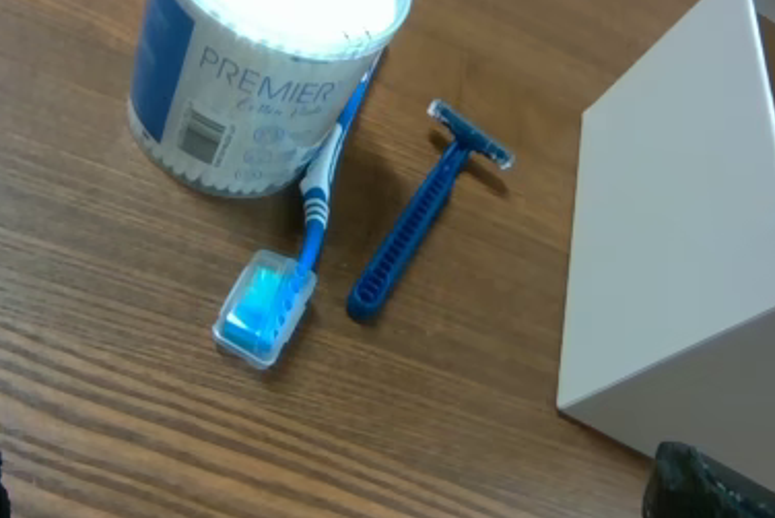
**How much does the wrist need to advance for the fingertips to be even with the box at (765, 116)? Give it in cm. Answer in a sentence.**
For the fingertips to be even with the box, the arm must advance 14.4 cm.

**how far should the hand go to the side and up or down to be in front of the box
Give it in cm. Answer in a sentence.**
You point straight at the box after moving 14.4 cm to the right and 1.2 cm up.

